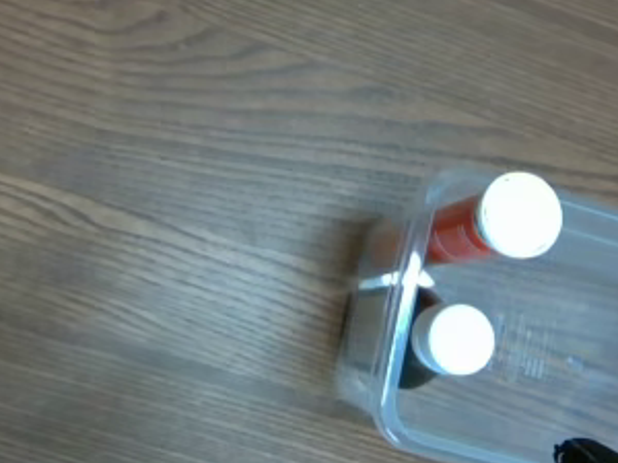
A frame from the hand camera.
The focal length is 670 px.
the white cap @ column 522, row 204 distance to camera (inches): 10.4
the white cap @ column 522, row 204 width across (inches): 1.3
